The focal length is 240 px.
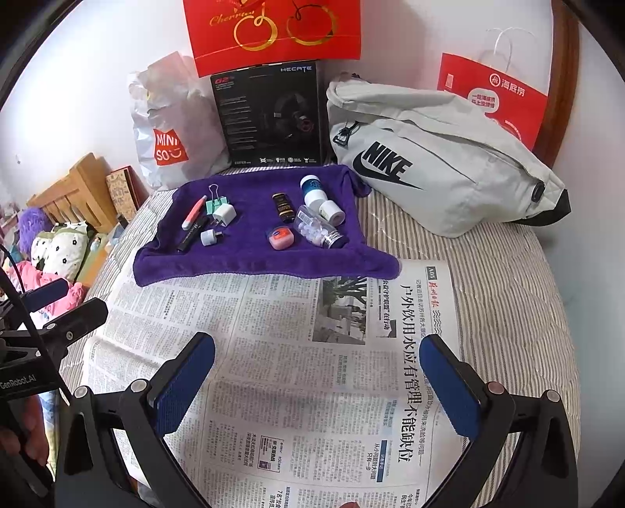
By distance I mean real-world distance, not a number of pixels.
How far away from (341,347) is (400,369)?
0.070 m

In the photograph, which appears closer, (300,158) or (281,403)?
(281,403)

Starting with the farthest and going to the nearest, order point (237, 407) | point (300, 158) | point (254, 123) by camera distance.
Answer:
1. point (300, 158)
2. point (254, 123)
3. point (237, 407)

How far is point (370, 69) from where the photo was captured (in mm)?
356

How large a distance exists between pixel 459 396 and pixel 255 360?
0.744ft

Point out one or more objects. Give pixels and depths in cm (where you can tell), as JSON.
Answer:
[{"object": "clear pill bottle", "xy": [316, 231]}, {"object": "purple towel", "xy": [250, 262], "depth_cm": 29.9}, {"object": "dark brown tube", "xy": [283, 207], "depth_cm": 37.9}, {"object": "pink case", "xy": [281, 237], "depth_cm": 32.8}, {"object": "newspaper", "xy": [312, 371], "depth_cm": 23.7}]

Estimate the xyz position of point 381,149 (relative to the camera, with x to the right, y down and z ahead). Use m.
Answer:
(0.102, -0.186, 0.340)

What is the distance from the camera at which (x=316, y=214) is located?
12.95 inches

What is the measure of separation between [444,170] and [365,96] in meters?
0.173

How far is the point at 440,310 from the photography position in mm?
264

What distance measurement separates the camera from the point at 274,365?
245 mm

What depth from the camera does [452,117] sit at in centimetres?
25.8

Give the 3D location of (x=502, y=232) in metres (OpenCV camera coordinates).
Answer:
(0.342, -0.062, 0.347)

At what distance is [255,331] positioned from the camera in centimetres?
27.1

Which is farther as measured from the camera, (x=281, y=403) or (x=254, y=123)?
(x=254, y=123)

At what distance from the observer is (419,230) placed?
356 mm

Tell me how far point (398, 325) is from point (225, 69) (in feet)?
1.673

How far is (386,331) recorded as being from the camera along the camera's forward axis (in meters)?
0.261
